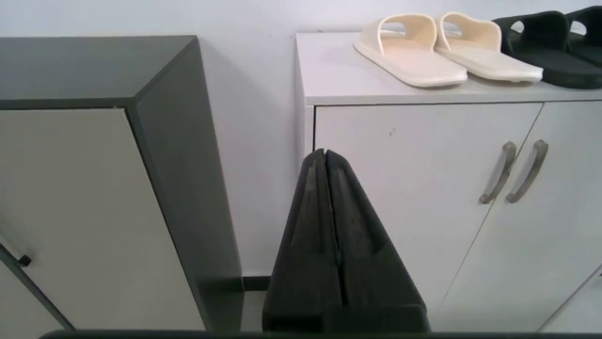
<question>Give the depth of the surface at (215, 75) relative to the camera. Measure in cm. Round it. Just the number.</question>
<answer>56</answer>
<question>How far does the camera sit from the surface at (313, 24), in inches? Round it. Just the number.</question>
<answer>20</answer>
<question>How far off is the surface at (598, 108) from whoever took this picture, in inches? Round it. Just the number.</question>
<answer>13</answer>
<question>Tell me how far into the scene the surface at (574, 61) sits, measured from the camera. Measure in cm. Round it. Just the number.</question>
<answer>35</answer>
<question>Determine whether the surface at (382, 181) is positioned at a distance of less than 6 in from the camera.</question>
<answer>No.</answer>
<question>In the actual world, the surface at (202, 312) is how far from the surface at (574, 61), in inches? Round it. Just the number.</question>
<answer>26</answer>
